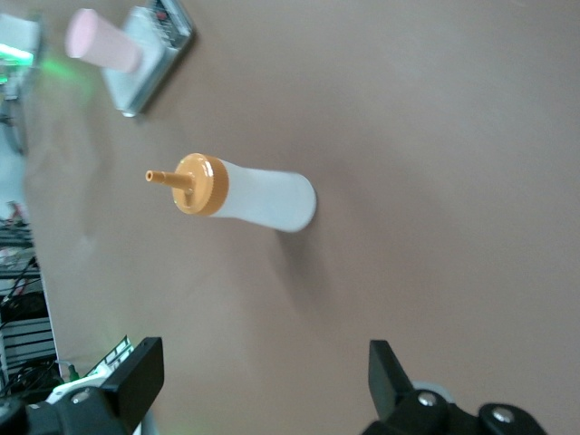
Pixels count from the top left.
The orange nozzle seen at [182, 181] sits 28.9 centimeters from the camera.
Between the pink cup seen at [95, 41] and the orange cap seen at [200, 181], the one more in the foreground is the orange cap.
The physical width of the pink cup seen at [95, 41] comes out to 6.7 centimeters.
